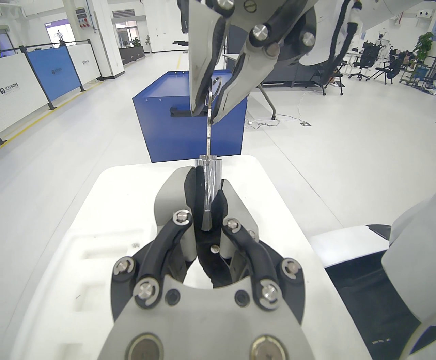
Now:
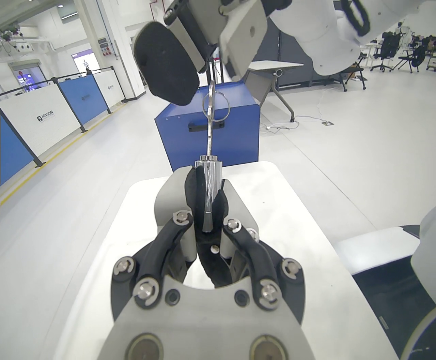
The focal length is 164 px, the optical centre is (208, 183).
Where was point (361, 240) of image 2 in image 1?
[330, 236]
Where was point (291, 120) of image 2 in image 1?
[272, 118]
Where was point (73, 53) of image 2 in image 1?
[47, 22]
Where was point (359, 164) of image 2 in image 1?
[330, 165]
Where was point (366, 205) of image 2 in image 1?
[334, 203]
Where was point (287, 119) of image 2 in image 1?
[269, 116]
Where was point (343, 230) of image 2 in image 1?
[313, 225]
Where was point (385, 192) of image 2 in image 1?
[352, 192]
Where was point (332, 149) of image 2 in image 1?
[308, 149]
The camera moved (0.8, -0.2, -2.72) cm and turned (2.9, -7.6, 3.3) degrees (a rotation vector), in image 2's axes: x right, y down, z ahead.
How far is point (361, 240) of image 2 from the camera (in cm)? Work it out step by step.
Match in image 1: (330, 236)
Lens distortion: too large to triangulate
Depth ≈ 61.2 cm
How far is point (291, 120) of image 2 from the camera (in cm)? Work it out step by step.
Match in image 1: (272, 118)
Lens distortion: small
With the camera's turn undone = (272, 118) rotated by (-2.9, 7.6, -3.3) degrees = (293, 119)
Parallax in x = 293 − 291 = 2 px, too small to triangulate
Depth ≈ 235.4 cm
